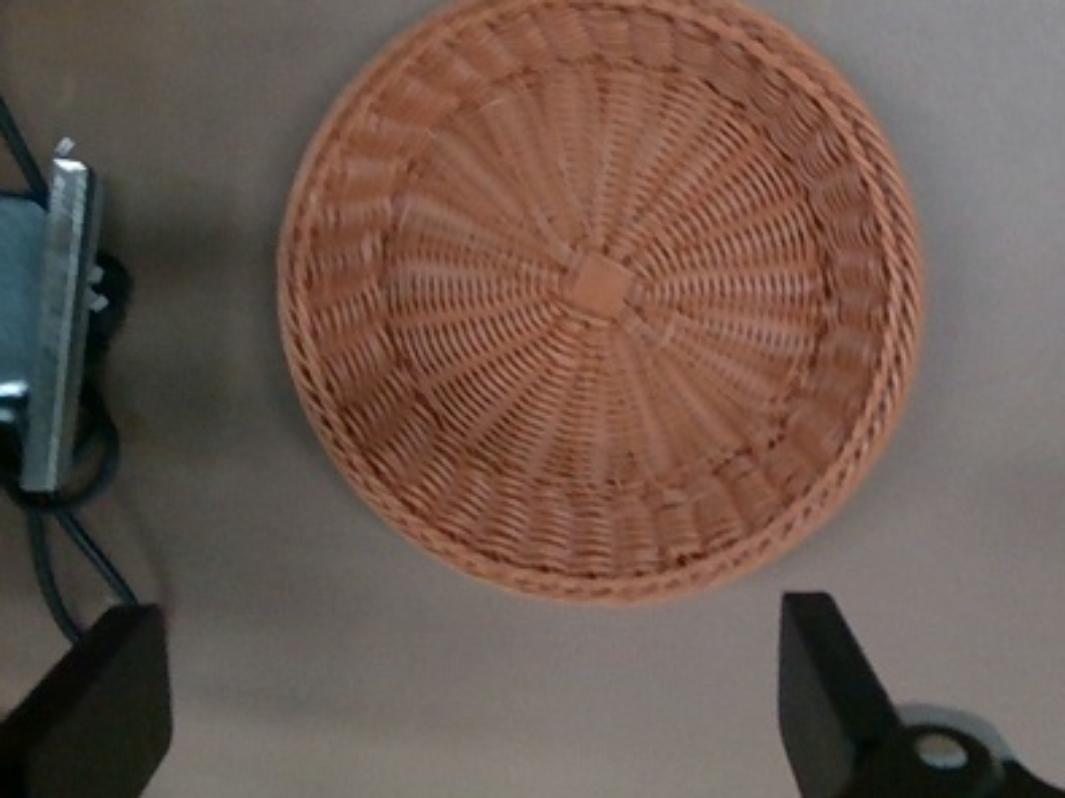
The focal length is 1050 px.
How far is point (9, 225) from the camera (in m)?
0.466
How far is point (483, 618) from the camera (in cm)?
56.3
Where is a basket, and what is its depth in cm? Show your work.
Position in the image: (602, 262)
Edge pixels: (279, 287), (920, 287)
Size in pixels = 920 - 279 = 641 px
Actual size ≈ 29.2 cm
Depth = focal length · actual size / size in pixels = 1050 · 29.2 / 641 = 47.8 cm
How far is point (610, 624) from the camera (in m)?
0.560
